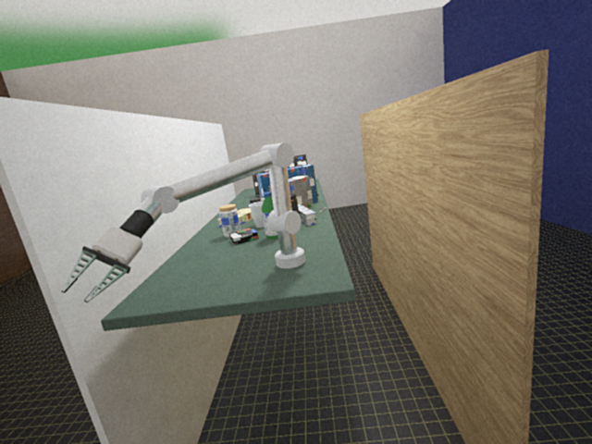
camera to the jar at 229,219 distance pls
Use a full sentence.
The jar at 229,219 is at a depth of 1.21 metres.
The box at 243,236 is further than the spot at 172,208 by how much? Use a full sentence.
From the viewpoint, the box at 243,236 is farther than the spot at 172,208 by approximately 0.41 metres.
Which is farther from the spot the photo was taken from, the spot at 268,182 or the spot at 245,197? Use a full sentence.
As for the spot at 268,182 and the spot at 245,197, the farther away is the spot at 245,197.
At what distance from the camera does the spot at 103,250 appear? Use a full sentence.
The range from the camera to the spot at 103,250 is 0.58 metres.
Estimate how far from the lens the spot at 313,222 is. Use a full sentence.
The spot at 313,222 has a depth from the camera of 1.24 metres.
